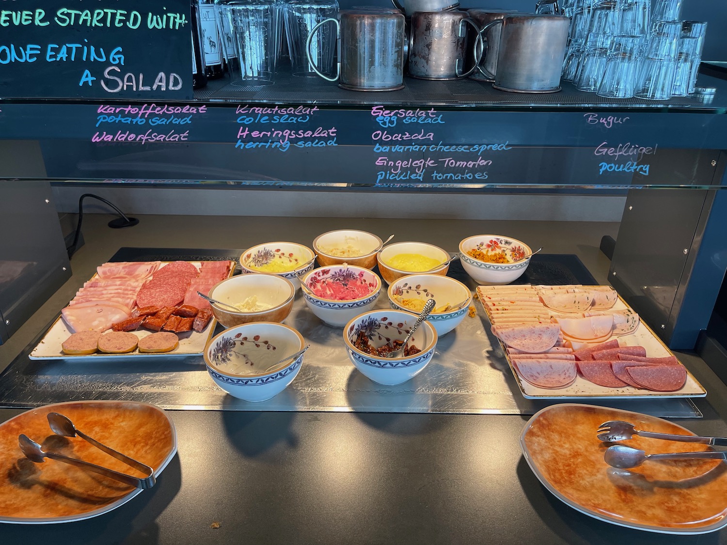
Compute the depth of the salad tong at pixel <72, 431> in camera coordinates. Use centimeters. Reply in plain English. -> Measured from the camera, the salad tong at pixel <72, 431> is 92.8cm away.
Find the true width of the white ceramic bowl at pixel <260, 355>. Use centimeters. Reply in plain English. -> The width of the white ceramic bowl at pixel <260, 355> is 13.8cm.
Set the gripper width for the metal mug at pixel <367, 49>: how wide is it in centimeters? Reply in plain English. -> The physical width of the metal mug at pixel <367, 49> comes out to 10.9cm.
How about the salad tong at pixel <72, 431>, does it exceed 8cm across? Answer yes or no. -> No
